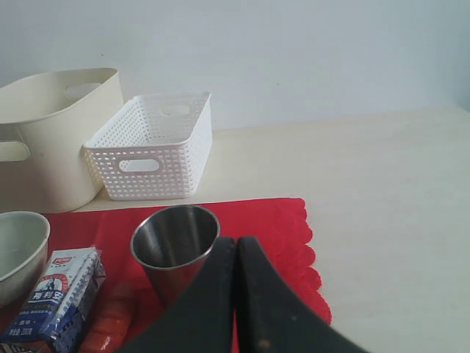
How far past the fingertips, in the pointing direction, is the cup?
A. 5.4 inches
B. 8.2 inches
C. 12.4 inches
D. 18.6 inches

B

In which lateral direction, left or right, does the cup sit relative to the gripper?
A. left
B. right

A

